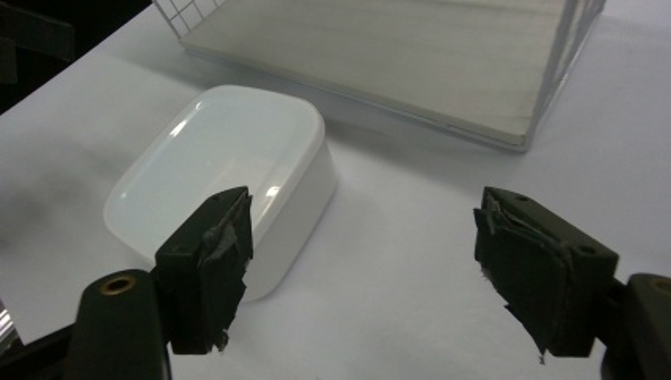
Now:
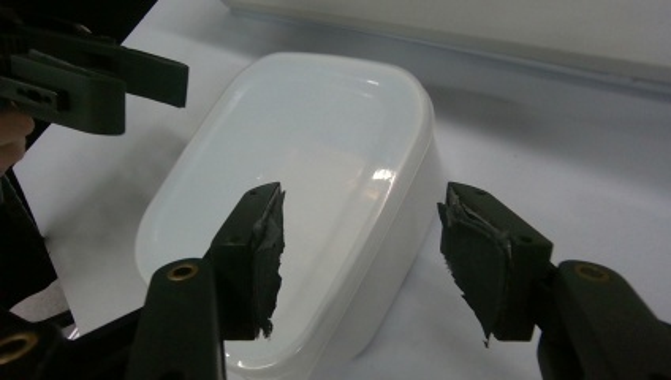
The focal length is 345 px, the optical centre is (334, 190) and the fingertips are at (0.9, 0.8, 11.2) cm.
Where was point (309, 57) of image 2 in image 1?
[246, 89]
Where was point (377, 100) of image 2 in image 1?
[289, 120]
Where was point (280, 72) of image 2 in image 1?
[224, 99]
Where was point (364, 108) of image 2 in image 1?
[281, 124]
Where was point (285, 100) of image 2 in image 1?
[228, 116]
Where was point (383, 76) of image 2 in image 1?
[294, 106]
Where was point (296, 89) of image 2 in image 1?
[236, 109]
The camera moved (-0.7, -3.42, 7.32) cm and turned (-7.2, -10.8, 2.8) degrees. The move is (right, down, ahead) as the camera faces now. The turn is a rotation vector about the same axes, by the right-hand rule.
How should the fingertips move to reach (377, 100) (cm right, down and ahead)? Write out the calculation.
In image 1: (289, 120)
Lens distortion: small
With the camera's turn undone = (289, 120) rotated by (7.2, 10.8, -2.8) degrees = (349, 75)
Shift in x = 349 - 377 = -28 px
Pixels from centre = 349 - 334 = 15 px
Depth = (focal length * move right - pixels from centre * move ahead) / shift = (345 * (-0.7) - 15 * 7.32) / (-28) = (-241.5 - 109.8) / (-28) = -351.3 / (-28) = 12.5 cm
Right of the camera = (x - centre x) * depth / focal length = (377 - 334) * 12.5 / 345 = 1.6 cm
Down from the camera = (y - centre y) * depth / focal length = (100 - 190) * 12.5 / 345 = -3.3 cm
Offset = (right, down, depth) - fingertips = (1.6, -3.3, 12.5) - (0.9, 0.8, 11.2) = (0.7, -4.1, 1.3) cm
Is that point where the fingertips would close? no
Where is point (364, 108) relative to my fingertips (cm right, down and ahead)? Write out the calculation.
In image 1: (281, 124)
Lens distortion: small
With the camera's turn undone = (281, 124) rotated by (7.2, 10.8, -2.8) degrees = (342, 80)
Shift in y = 80 - 108 = -28 px
Pixels from centre = 80 - 190 = -110 px
Depth = (focal length * move down - pixels from centre * move ahead) / shift = (345 * (-3.42) - (-110) * 7.32) / (-28) = (-1179.9 - (-805.2)) / (-28) = -374.7 / (-28) = 13.4 cm
Right of the camera = (x - centre x) * depth / focal length = (364 - 334) * 13.4 / 345 = 1.2 cm
Down from the camera = (y - centre y) * depth / focal length = (108 - 190) * 13.4 / 345 = -3.2 cm
Offset = (right, down, depth) - fingertips = (1.2, -3.2, 13.4) - (0.9, 0.8, 11.2) = (0.3, -4.0, 2.2) cm
Is that point where the fingertips would close? no
